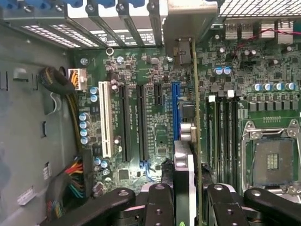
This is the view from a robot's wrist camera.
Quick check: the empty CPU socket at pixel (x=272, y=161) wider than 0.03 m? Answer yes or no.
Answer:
Yes.
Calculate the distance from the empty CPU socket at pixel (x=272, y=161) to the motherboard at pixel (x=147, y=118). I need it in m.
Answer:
0.161
